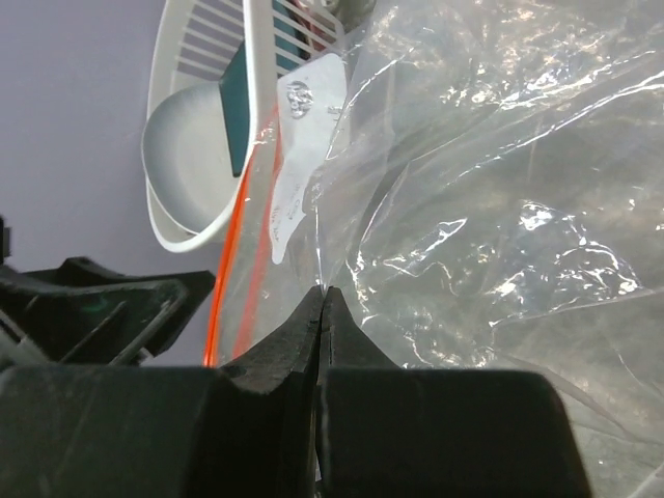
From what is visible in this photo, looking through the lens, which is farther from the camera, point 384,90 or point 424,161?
point 384,90

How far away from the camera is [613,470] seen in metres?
0.269

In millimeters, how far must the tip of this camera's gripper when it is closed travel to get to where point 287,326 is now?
45

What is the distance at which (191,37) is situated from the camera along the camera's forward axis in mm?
619

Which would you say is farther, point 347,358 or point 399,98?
point 399,98

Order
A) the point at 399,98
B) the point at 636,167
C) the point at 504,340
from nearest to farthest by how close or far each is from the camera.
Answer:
the point at 636,167 → the point at 504,340 → the point at 399,98

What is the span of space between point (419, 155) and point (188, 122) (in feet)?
1.328

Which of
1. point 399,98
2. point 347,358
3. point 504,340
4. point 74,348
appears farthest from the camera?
point 399,98

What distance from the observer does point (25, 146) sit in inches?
21.74

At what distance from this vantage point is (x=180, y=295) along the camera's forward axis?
0.799ft

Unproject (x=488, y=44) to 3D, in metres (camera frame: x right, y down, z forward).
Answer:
(0.131, -0.179, 0.357)

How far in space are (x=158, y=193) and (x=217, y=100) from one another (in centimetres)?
18.8

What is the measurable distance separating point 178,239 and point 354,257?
0.238 metres

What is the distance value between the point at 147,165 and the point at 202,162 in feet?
0.241

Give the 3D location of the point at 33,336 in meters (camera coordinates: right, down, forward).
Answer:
(-0.178, 0.052, 0.234)

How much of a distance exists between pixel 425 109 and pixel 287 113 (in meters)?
0.165

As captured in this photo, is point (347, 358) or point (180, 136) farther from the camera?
point (180, 136)

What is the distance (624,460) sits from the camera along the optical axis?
265 mm

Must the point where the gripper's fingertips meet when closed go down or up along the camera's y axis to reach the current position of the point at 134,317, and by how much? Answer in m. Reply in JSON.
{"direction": "down", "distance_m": 0.024}

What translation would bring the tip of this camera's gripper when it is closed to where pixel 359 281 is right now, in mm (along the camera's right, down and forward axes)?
(23, 14, 232)

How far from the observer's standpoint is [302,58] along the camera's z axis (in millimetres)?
428

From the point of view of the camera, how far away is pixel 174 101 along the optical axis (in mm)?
621

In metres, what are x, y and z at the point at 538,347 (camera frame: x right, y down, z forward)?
(0.152, 0.077, 0.310)

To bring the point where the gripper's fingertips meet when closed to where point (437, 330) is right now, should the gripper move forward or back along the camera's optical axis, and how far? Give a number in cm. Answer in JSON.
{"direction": "forward", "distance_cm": 20.0}

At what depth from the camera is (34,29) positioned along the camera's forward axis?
54.0cm

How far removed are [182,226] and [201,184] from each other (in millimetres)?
98

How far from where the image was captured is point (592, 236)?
289mm
